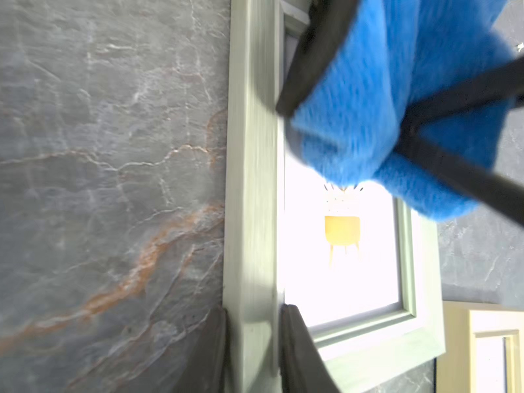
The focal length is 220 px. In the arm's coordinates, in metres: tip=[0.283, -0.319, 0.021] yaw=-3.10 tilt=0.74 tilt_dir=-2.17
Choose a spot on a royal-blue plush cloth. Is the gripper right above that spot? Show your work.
Royal-blue plush cloth: pixel (417, 45)
Where the gripper would land: (245, 318)
Gap right in the image ≈ 0.052 m
Gap up in the image ≈ 0.104 m
Image right, in the arm's axes = (cos(yaw), sin(yaw)) = (cos(-3.10), sin(-3.10)) = (-0.999, -0.042)
Image up, in the arm's axes = (-sin(yaw), cos(yaw)) = (0.042, -0.999)
Move = gap right × image right + gap up × image up = 0.052 × (-0.999, -0.042) + 0.104 × (0.042, -0.999) = (-0.048, -0.106) m
Goal = tip + move = (0.283, -0.319) + (-0.048, -0.106) = (0.235, -0.425) m
Distance to move = √((-0.048)² + (-0.106)²) = 0.116 m
Lined up (within 0.02 m)? 0.116 ≥ 0.02, so no
